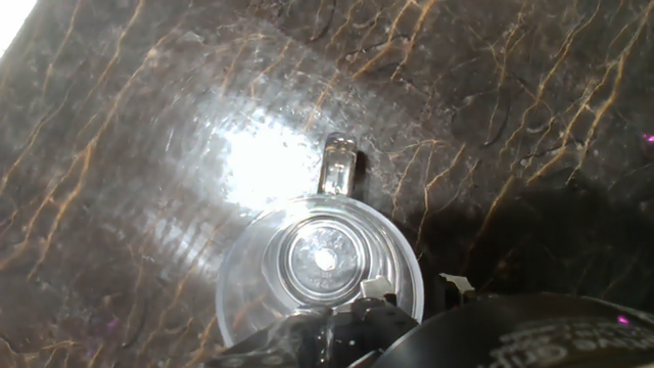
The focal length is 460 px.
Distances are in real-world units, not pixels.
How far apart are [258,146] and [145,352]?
16.7cm

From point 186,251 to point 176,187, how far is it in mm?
47

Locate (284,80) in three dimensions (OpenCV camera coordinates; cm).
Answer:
(-3.6, -7.7, 33.5)

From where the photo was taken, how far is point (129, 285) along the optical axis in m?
0.332

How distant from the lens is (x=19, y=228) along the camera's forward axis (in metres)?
0.332

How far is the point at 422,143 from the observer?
0.336m

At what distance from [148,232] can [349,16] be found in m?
0.213

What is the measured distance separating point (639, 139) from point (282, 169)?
26.0 centimetres

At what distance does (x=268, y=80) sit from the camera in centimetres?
33.5

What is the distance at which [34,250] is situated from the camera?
1.089ft

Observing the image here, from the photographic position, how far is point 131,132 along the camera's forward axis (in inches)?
13.16

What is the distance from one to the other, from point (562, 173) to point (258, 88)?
0.751ft

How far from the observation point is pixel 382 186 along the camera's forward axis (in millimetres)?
335

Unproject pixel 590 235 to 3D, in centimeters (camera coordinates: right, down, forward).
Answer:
(18.5, 3.5, 33.6)

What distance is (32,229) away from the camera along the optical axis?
332 mm

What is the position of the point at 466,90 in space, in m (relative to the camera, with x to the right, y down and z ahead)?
(0.096, -0.070, 0.337)

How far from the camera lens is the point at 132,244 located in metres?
0.332

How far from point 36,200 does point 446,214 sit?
29.5 cm
